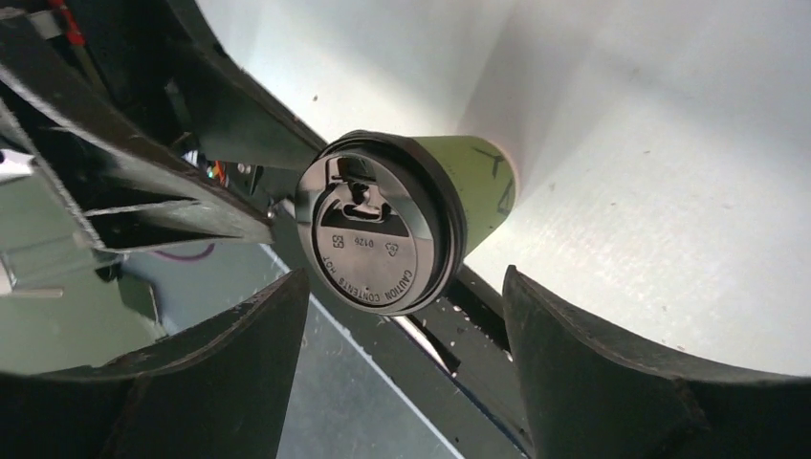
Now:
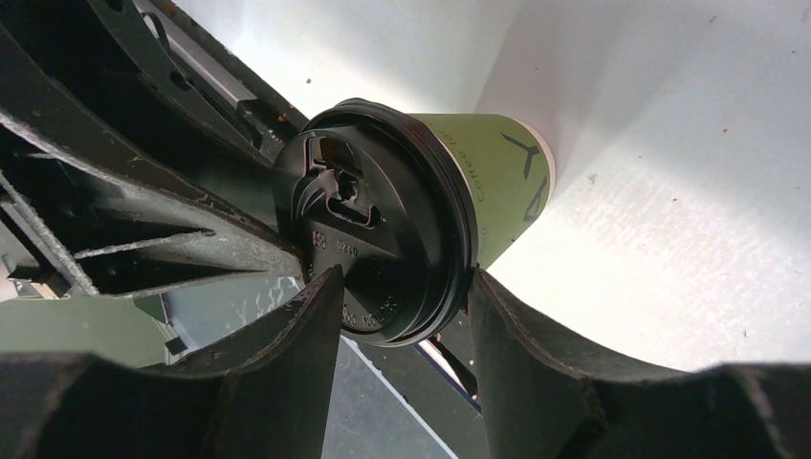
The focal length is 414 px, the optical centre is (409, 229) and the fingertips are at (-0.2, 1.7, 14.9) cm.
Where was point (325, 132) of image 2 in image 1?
[341, 153]
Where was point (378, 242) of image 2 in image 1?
[391, 231]
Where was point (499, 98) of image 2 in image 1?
[477, 122]
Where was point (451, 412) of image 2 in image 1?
[434, 390]
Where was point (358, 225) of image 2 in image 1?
[370, 222]
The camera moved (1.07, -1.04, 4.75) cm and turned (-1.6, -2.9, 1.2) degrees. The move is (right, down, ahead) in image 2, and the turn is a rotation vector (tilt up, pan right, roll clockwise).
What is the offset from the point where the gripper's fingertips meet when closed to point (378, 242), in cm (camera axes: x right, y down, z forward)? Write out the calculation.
In image 1: (391, 231)
Lens distortion: small
Corrected for the turn = (391, 231) rotated by (1.6, 2.9, -1.2) degrees = (412, 220)
Disparity in x = 412 − 378 = 34 px
Pixels from centre = 412 − 409 = 3 px
Depth = (focal length × move right − pixels from centre × move ahead) / disparity = (414 × 1.07 − 3 × 4.75) / 34 = (442.98 − 14.25) / 34 = 428.73 / 34 = 12.6 cm
Right of the camera = (x − centre x) × depth / focal length = (378 − 409) × 12.6 / 414 = -0.9 cm
Down from the camera = (y − centre y) × depth / focal length = (242 − 229) × 12.6 / 414 = 0.4 cm
From the fingertips = (right, down, depth) − fingertips = (-0.9, 0.4, 12.6) − (-0.2, 1.7, 14.9) = (-0.7, -1.3, -2.3) cm
Would the fingertips close on that exact spot? no
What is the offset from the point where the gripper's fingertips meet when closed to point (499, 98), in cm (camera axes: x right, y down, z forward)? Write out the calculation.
In image 1: (477, 122)
Lens distortion: small
Corrected for the turn = (477, 122) rotated by (1.6, 2.9, -1.2) degrees = (497, 107)
Disparity in y = 107 − 98 = 9 px, too small to triangulate
Depth by eye ≈ 22.0 cm
Right of the camera = (x − centre x) × depth / focal length = (499 − 409) × 22.0 / 414 = 4.8 cm
Down from the camera = (y − centre y) × depth / focal length = (98 − 229) × 22.0 / 414 = -7.0 cm
From the fingertips = (right, down, depth) − fingertips = (4.8, -7.0, 22.0) − (-0.2, 1.7, 14.9) = (5.0, -8.7, 7.1) cm
Would the fingertips close on that exact spot? no
